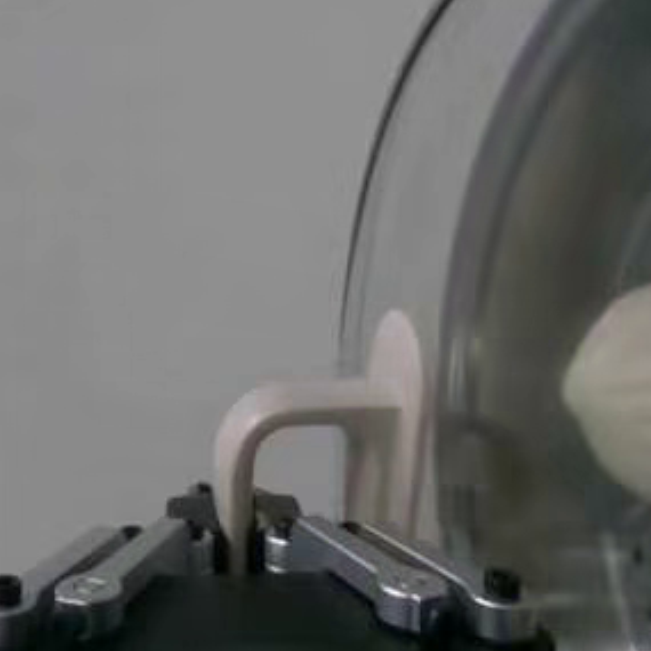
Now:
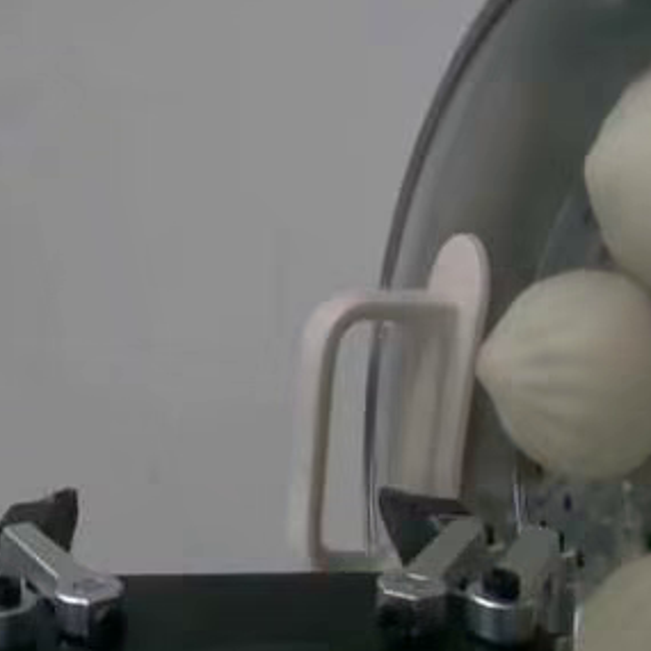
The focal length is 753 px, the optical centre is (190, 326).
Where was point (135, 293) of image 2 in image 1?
[180, 294]
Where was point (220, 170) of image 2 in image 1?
[264, 161]
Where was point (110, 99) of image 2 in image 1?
[146, 92]
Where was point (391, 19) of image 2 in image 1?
out of view
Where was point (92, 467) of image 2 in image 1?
[142, 474]
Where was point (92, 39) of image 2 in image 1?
[124, 30]
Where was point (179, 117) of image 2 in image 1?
[218, 107]
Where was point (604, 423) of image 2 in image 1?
out of view
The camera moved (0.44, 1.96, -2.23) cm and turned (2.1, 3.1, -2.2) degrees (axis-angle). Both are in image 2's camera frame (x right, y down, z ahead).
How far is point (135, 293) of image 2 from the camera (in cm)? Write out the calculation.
In image 1: (180, 294)
Lens distortion: small
Without the rotation = (180, 294) rotated by (-2.1, -3.1, 2.2) degrees = (140, 320)
Shift in y = 320 - 293 = 27 px
Pixels from centre = 320 - 326 = -6 px
Depth = (focal length × move down - pixels from centre × move ahead) / shift = (753 × 1.96 - (-6) × (-2.23)) / 27 = (1475.88 - 13.38) / 27 = 1462.5 / 27 = 54.2 cm
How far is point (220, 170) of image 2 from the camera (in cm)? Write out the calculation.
In image 1: (264, 161)
Lens distortion: small
Without the rotation = (264, 161) rotated by (-2.1, -3.1, 2.2) degrees = (228, 192)
Shift in y = 192 - 170 = 22 px
Pixels from centre = 192 - 326 = -134 px
Depth = (focal length × move down - pixels from centre × move ahead) / shift = (753 × 1.96 - (-134) × (-2.23)) / 22 = (1475.88 - 298.82) / 22 = 1177.06 / 22 = 53.5 cm
